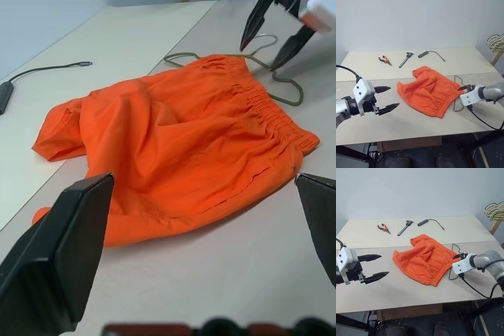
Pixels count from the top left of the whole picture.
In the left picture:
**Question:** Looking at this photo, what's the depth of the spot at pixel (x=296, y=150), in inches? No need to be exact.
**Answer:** Around 11in

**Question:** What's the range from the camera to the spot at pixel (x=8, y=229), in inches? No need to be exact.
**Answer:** Around 13in

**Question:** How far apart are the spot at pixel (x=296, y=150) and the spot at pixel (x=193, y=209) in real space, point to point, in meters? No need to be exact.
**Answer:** Around 0.12m

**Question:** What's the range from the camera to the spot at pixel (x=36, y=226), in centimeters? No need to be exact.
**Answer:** Around 7cm

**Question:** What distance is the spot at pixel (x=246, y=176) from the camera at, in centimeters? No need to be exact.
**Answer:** Around 28cm

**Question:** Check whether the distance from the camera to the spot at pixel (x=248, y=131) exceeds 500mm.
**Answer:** No

